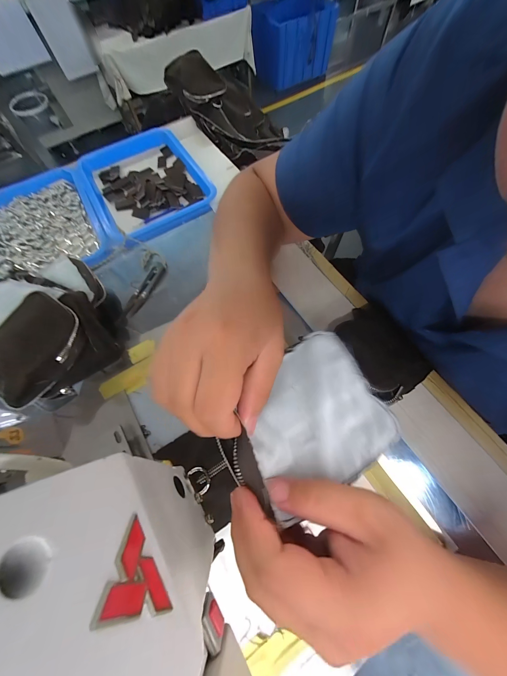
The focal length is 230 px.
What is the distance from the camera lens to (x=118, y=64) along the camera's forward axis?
4.361ft

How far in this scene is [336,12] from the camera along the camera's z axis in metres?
1.605

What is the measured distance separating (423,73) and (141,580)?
0.344 meters

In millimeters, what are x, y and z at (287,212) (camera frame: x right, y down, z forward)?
(46, -171, 319)

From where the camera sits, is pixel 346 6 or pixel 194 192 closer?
pixel 194 192

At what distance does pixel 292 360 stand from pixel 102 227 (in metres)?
0.452

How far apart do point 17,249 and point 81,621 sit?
0.594 meters

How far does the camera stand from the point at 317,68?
188.6 centimetres

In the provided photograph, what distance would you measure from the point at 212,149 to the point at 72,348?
0.543 metres

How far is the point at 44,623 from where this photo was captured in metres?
0.064

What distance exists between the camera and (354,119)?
0.216 meters

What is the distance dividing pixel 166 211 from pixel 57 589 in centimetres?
52.9

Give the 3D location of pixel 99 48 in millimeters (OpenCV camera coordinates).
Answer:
(-833, -1565, 1269)

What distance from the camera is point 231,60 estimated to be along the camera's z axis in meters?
1.617

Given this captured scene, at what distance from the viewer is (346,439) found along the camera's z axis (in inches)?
7.65

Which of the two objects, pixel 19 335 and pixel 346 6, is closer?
pixel 19 335

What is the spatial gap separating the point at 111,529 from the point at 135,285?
1.224 feet

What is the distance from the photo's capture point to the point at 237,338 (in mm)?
137

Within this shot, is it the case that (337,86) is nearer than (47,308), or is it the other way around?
(47,308)

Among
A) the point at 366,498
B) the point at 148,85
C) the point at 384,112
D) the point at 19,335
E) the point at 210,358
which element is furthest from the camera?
the point at 148,85

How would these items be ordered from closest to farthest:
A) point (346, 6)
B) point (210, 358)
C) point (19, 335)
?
point (210, 358) → point (19, 335) → point (346, 6)

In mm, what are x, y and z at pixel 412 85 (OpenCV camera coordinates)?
(120, -190, 176)

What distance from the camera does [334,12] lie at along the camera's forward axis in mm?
1554
